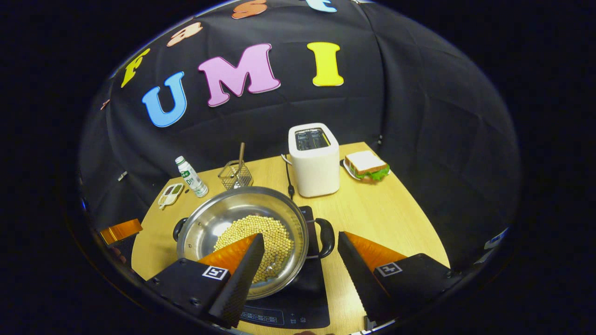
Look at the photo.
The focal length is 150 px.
In this image, would the milk bottle be right or left of the white toaster?

left

Taking the steel pot at pixel (205, 228) as reference, does the white toaster lie to the right or left of it in the picture?

right

Which direction, right or left, would a robot push the sandwich to get it to the milk bottle?

left

On the screen, to get to the steel pot at pixel (205, 228), which vertical direction does the sandwich need to take?

down

Is the white toaster too wide to fit between gripper fingers that open to 30 cm? (yes/no)

no

For the steel pot at pixel (205, 228) to reach the sandwich, which depth direction relative to the camera is needed: farther or closer?

farther

So to get the milk bottle to the steel pot at pixel (205, 228), are we moving it closer to the camera or farther from the camera?

closer

To reach the milk bottle, which vertical direction in the picture must the steel pot at pixel (205, 228) travel?

up

